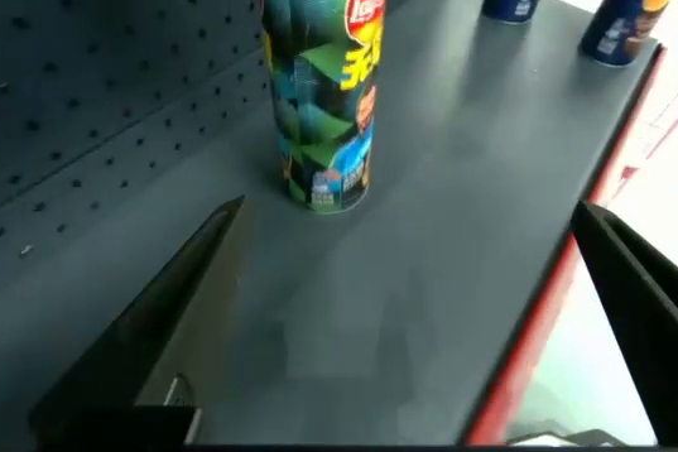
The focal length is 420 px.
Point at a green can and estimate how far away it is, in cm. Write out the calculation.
Location: (318, 105)
Edges: (273, 105), (375, 105)
Size in pixels = 375 - 273 = 102 px
True size ≈ 6.5 cm
Depth = focal length · true size / size in pixels = 420 · 6.5 / 102 = 26.8 cm
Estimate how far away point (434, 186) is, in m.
0.347
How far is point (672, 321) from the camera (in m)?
0.084
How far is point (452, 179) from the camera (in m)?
0.352
